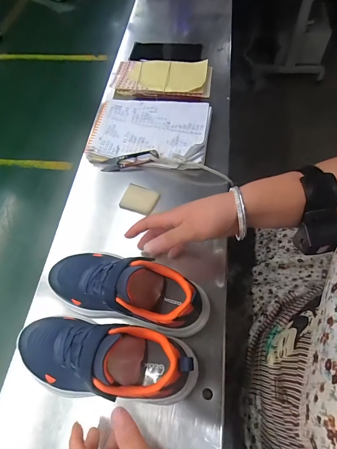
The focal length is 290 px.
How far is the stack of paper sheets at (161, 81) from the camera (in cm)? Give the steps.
Edge pixels: (112, 79), (211, 79)
True span parallel to the image plane ≈ 21.2 cm
Span in the image = 211 − 112 = 99 px
Distance from the camera = focal length × true span ÷ span in the image = 290 × 21.2 ÷ 99 = 62.1 cm
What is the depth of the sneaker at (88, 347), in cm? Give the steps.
Edge pixels: (18, 350), (197, 374)
True span parallel to the image plane ≈ 20.1 cm
Span in the image = √((197 − 18)² + (374 − 350)²) = 181 px
Distance from the camera = focal length × true span ÷ span in the image = 290 × 20.1 ÷ 181 = 32.2 cm
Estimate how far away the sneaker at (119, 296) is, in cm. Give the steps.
Edge pixels: (49, 272), (209, 310)
True span parallel to the image plane ≈ 20.5 cm
Span in the image = √((209 − 49)² + (310 − 272)²) = 164 px
Distance from the camera = focal length × true span ÷ span in the image = 290 × 20.5 ÷ 164 = 36.2 cm
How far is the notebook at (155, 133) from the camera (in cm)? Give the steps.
Edge pixels: (90, 133), (207, 137)
True span parallel to the image plane ≈ 21.4 cm
Span in the image = √((207 − 90)² + (137 − 133)²) = 117 px
Distance from the camera = focal length × true span ÷ span in the image = 290 × 21.4 ÷ 117 = 53.0 cm
